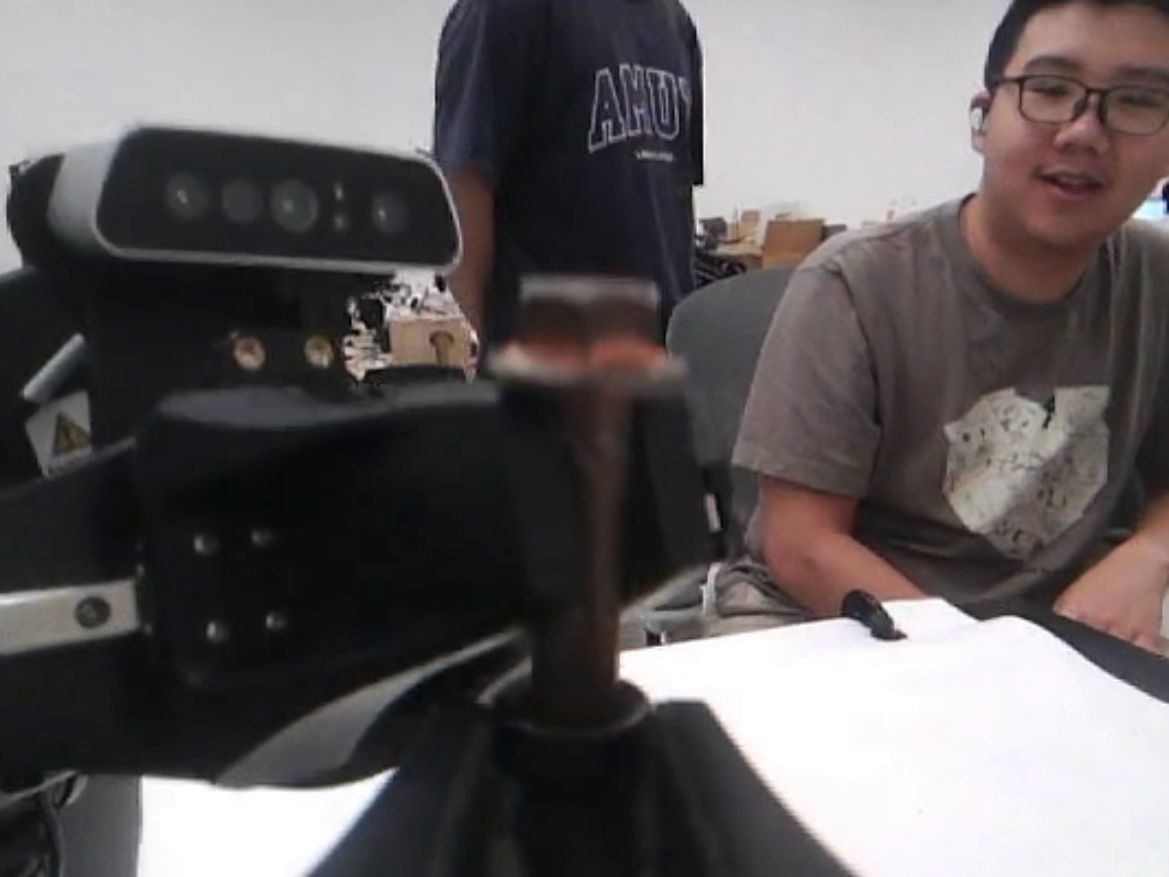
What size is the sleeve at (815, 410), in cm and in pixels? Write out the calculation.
True span ≈ 17.8 cm
Opposite edges: (798, 485), (845, 284)
Apparent span = √((845 - 798)² + (485 - 284)²) = 206 px
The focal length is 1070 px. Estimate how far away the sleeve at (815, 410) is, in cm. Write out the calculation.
Distance = focal length · true span / apparent span = 1070 · 17.8 / 206 = 92.5 cm
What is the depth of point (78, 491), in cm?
17.0
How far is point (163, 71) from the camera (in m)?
4.318
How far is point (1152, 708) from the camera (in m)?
0.678
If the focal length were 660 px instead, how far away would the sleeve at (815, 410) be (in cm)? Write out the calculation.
Distance = focal length · true span / apparent span = 660 · 17.8 / 206 = 57.0 cm
